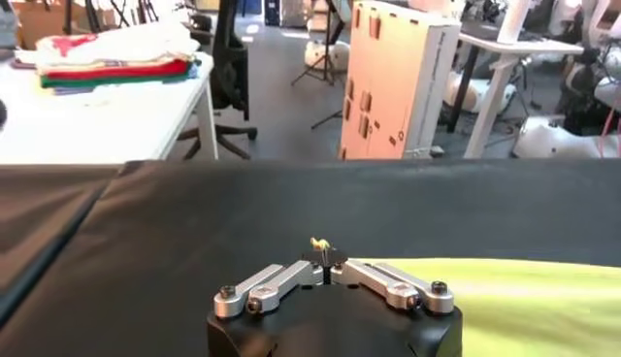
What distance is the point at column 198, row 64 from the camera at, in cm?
Estimated at 80.6 cm.

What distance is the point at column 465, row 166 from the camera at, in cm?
Estimated at 43.9 cm.

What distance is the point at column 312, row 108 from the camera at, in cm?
Estimated at 266.1 cm.

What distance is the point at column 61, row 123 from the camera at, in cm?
Estimated at 49.7 cm.

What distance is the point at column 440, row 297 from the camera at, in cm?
Estimated at 15.3 cm.

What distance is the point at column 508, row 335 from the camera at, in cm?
Estimated at 21.6 cm.

